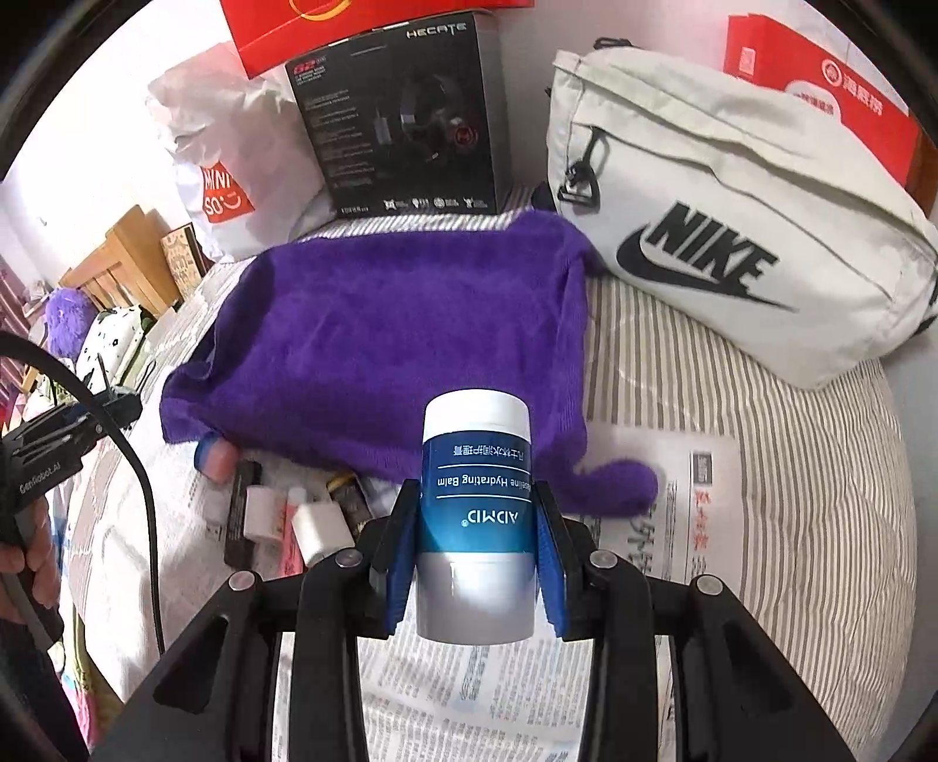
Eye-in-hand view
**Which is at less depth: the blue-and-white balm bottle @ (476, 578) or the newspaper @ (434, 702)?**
blue-and-white balm bottle

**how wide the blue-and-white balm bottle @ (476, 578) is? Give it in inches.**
1.3

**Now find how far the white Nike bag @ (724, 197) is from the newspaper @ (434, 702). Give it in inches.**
13.7

